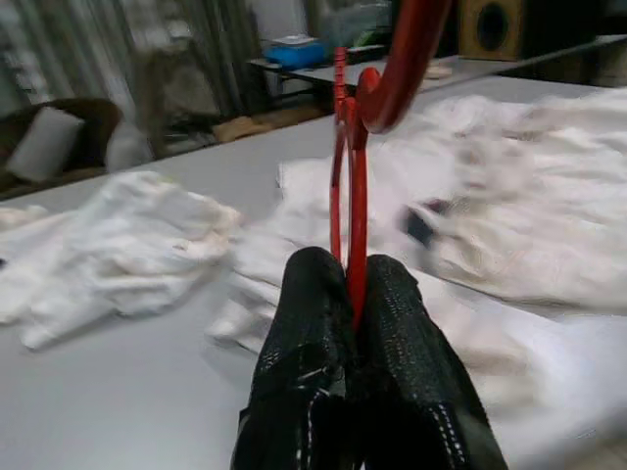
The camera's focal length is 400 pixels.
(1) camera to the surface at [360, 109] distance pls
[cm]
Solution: approx. 7.3 centimeters
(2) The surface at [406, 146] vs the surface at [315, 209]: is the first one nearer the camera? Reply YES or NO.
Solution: NO
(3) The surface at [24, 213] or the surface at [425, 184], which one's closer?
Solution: the surface at [425, 184]
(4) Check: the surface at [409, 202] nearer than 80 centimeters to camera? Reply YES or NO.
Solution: YES
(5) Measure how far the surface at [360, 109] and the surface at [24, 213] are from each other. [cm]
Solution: approx. 58.9 centimeters
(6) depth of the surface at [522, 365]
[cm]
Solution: approx. 23.1 centimeters
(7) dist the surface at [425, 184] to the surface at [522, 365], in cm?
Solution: approx. 19.5 centimeters
